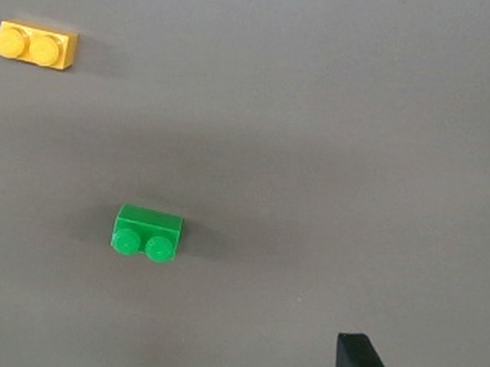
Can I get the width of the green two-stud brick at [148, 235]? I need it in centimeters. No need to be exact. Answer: Around 4 cm across.
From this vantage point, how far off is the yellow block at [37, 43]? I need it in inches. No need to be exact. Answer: About 21 in.
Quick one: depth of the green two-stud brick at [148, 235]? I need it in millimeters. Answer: It's about 564 mm away.
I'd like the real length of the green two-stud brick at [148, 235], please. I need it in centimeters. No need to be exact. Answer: Estimated 6 cm.
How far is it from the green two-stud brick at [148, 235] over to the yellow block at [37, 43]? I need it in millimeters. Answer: I get 204 mm.
